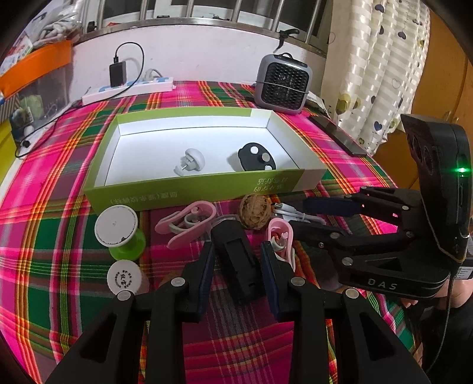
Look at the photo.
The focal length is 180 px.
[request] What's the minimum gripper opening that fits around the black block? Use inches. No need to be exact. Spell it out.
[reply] one inch
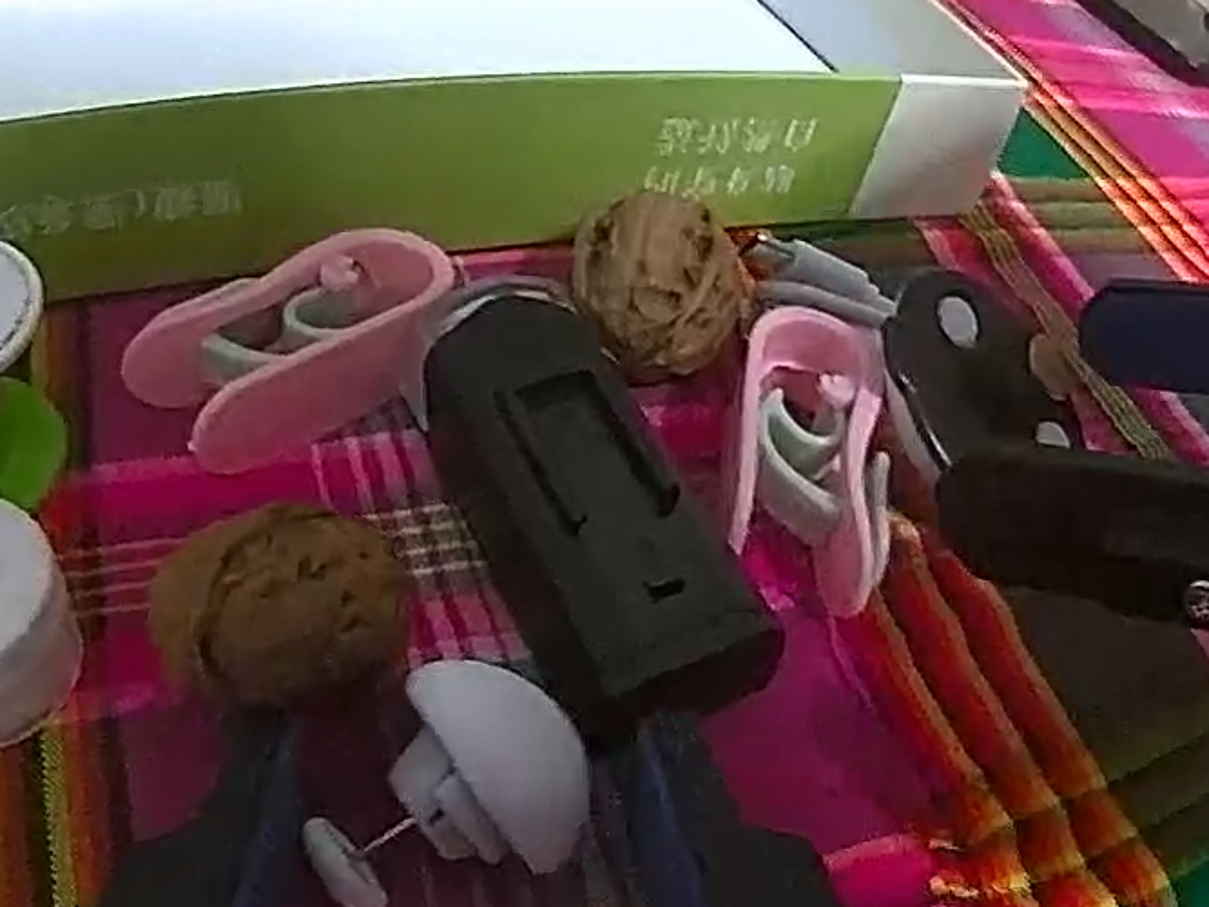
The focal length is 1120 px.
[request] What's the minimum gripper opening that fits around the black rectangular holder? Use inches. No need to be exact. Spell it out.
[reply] one inch
